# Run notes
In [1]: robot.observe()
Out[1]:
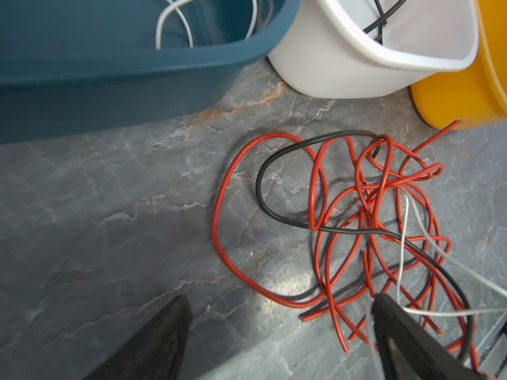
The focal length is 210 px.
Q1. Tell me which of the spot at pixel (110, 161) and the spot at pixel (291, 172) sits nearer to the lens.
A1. Should be the spot at pixel (110, 161).

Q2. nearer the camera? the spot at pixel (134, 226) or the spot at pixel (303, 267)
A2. The closer one is the spot at pixel (134, 226).

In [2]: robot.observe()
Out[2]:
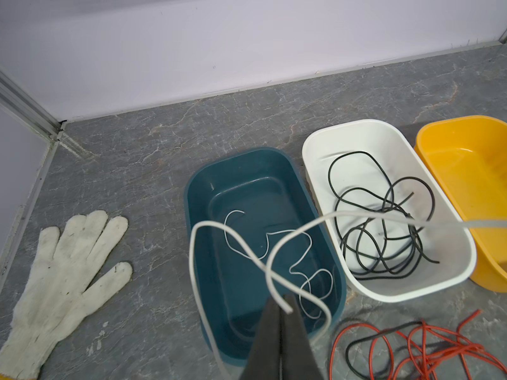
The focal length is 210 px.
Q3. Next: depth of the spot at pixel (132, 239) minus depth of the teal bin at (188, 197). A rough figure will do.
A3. That's about 2 in.

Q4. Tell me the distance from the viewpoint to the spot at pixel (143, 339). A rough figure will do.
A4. The spot at pixel (143, 339) sits about 12 in away.

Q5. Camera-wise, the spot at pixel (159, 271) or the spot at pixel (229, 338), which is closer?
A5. The spot at pixel (229, 338) is closer.

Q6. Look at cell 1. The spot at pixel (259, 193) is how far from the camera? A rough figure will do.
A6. It's 5 in away.

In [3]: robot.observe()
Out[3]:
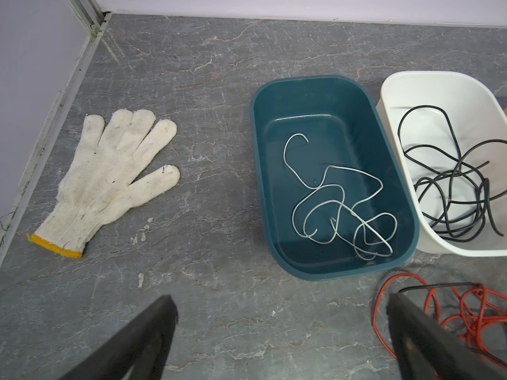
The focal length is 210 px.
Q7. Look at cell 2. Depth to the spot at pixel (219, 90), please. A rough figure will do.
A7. Around 21 in.

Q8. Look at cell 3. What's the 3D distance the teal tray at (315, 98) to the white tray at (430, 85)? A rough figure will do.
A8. Around 7 in.

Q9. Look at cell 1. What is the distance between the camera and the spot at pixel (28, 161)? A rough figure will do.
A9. The spot at pixel (28, 161) sits about 4 in away.

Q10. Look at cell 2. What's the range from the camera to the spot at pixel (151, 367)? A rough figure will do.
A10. The camera is 11 in from the spot at pixel (151, 367).

